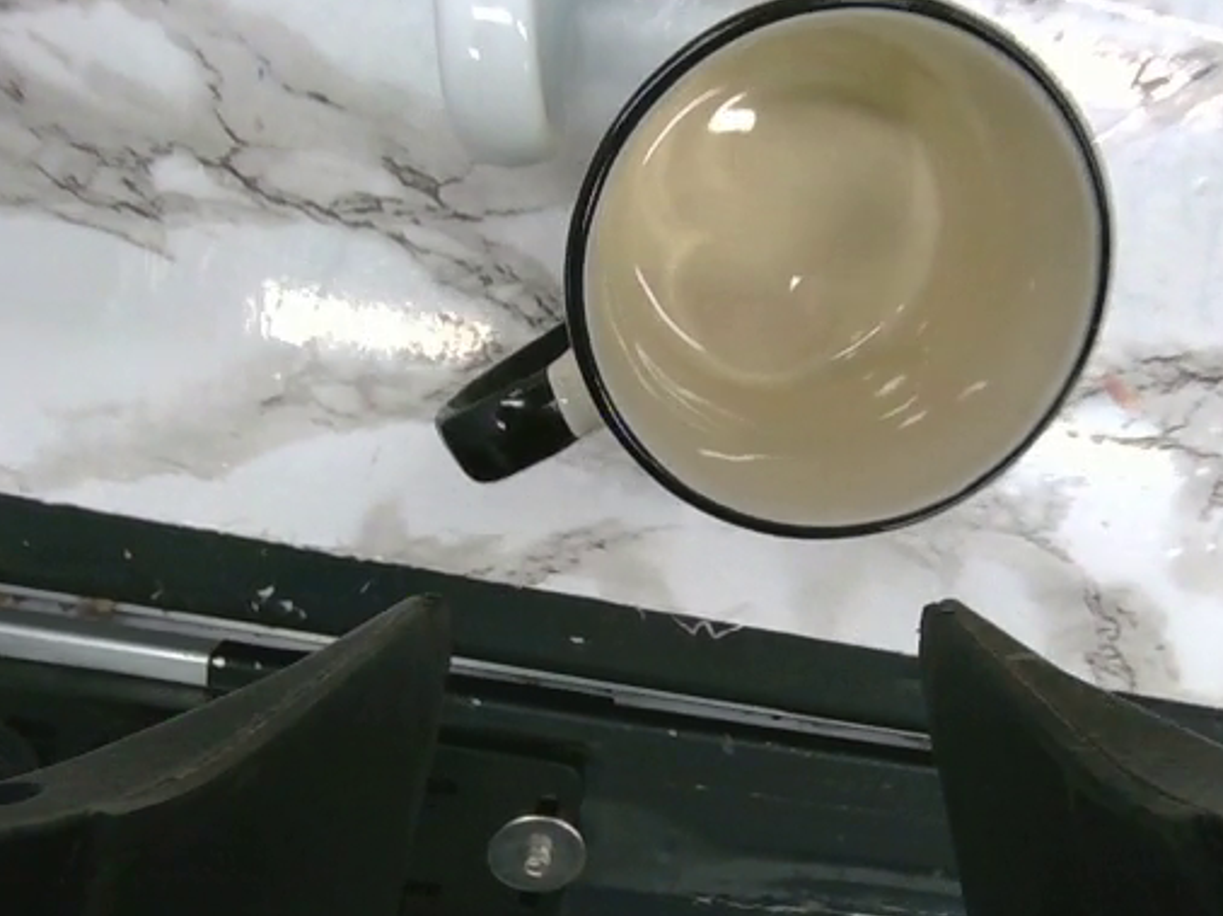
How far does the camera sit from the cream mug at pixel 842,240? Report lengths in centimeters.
about 22.5 centimetres
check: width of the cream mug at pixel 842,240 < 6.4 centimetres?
no
